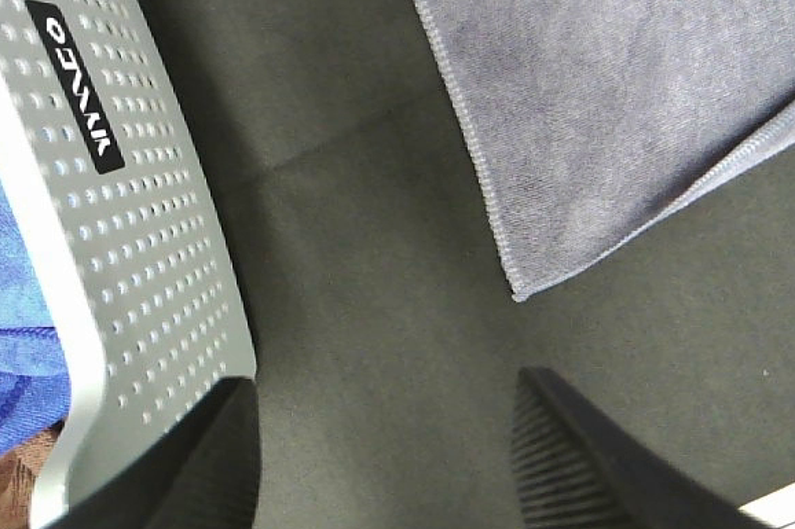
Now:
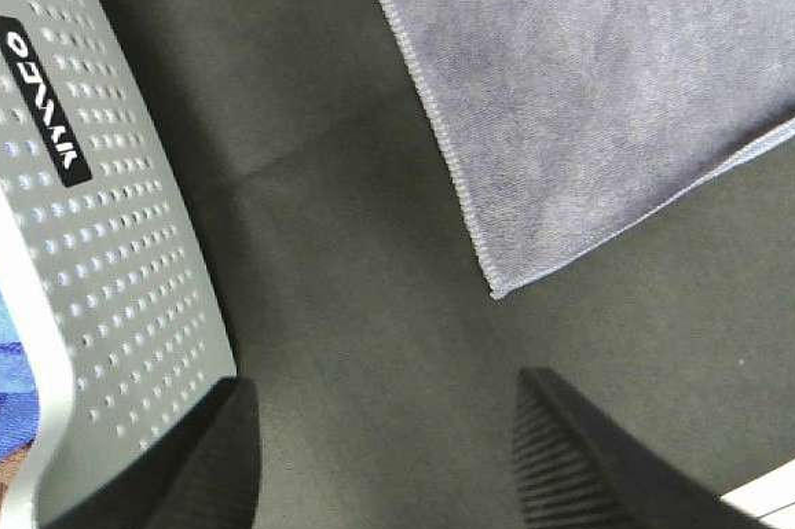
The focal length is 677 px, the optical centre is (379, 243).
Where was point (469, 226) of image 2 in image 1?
[493, 226]
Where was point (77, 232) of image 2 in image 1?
[110, 220]
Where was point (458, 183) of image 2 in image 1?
[484, 183]
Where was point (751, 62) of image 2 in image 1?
[787, 70]
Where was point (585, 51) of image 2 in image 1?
[618, 54]
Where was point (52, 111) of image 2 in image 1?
[88, 98]
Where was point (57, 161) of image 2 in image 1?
[91, 148]
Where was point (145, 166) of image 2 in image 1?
[174, 156]
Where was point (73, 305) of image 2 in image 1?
[104, 291]
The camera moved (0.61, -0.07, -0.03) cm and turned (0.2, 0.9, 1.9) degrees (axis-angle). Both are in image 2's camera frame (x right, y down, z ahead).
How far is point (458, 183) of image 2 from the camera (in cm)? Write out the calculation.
Match in image 1: (484, 183)
Lens distortion: small
Without the rotation = (484, 183) rotated by (-0.2, -0.9, -1.9) degrees = (471, 182)
Parallax in x = 471 − 458 = 13 px
Pixels from centre = 471 − 379 = 92 px
Depth = (focal length × move right − pixels from centre × move ahead) / parallax = (677 × 0.61 − 92 × (-0.03)) / 13 = (412.97 − (-2.76)) / 13 = 415.73 / 13 = 32.0 cm
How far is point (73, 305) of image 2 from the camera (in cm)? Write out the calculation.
Match in image 1: (104, 291)
Lens distortion: small
Without the rotation = (104, 291) rotated by (-0.2, -0.9, -1.9) degrees = (93, 303)
Parallax in x = 93 − 73 = 20 px
Pixels from centre = 93 − 379 = -286 px
Depth = (focal length × move right − pixels from centre × move ahead) / parallax = (677 × 0.61 − (-286) × (-0.03)) / 20 = (412.97 − 8.58) / 20 = 404.39 / 20 = 20.2 cm
